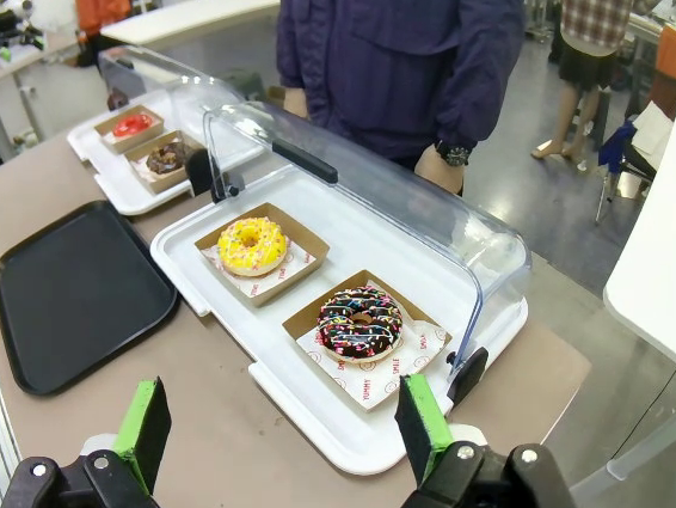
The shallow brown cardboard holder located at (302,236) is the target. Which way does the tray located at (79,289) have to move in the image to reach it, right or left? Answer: Right
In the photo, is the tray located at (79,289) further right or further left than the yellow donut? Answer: Left
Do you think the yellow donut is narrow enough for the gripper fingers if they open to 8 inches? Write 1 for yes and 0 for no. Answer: 1
